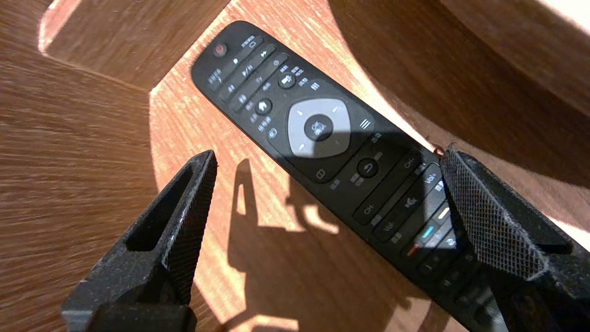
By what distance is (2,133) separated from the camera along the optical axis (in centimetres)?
11.9

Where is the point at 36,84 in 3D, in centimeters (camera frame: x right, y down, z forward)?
(-11.7, -3.7, 13.2)

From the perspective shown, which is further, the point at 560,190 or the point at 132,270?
the point at 560,190

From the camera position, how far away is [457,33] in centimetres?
14.0

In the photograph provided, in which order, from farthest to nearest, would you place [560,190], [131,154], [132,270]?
1. [131,154]
2. [560,190]
3. [132,270]

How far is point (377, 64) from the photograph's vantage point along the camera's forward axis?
150 mm

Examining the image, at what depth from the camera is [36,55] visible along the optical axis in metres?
0.132

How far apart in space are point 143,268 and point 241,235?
4.20 inches

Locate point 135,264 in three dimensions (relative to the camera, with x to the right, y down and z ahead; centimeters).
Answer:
(-3.7, 2.2, 6.7)

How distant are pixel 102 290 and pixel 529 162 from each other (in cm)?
16.0

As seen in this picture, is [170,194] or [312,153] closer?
[170,194]

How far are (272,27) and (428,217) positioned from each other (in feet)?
0.426

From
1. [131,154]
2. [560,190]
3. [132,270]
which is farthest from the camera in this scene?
[131,154]

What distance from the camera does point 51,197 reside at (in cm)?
12.9

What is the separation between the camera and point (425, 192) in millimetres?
130

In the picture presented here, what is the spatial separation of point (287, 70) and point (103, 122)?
0.104 metres

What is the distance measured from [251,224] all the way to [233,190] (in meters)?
0.023

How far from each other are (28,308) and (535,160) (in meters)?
0.209

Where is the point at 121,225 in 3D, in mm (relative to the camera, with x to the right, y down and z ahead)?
(-92, 31, 155)

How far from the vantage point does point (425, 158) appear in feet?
0.437

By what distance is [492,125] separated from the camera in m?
0.134

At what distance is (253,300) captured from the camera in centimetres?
16.8

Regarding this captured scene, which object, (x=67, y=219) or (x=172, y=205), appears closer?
(x=172, y=205)
